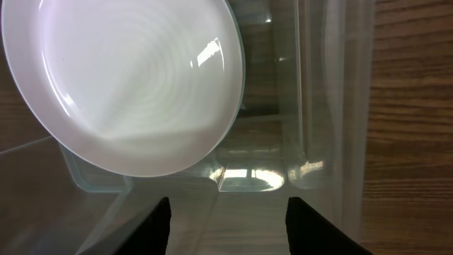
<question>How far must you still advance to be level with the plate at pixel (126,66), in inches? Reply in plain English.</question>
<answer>To be level with the plate at pixel (126,66), the gripper must still advance 5.0 inches.</answer>
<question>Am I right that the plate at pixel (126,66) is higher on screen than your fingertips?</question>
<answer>Yes.</answer>
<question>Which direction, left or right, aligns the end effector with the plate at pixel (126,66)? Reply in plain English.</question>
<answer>With the gripper as reference, the plate at pixel (126,66) sits to the left.</answer>
